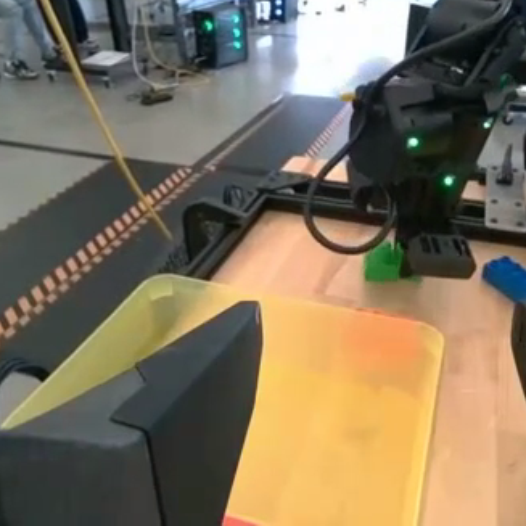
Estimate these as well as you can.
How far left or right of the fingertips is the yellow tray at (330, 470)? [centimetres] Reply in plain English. 1.6 cm left to line up with the yellow tray at (330, 470).
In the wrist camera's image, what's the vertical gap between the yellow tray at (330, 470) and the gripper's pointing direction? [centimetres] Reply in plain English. Moving 22.1 cm down aligns it.
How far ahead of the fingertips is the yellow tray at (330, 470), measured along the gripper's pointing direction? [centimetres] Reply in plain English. About 19.2 cm along the axis.
